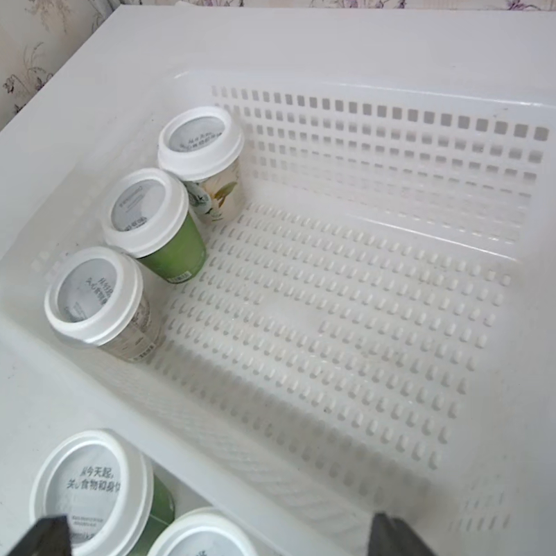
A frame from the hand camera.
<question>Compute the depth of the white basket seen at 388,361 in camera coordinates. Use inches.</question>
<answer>approximately 12.5 inches</answer>
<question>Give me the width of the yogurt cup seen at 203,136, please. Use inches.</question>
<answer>approximately 2.6 inches</answer>
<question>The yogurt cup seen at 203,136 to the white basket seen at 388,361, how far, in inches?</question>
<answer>approximately 8.6 inches</answer>
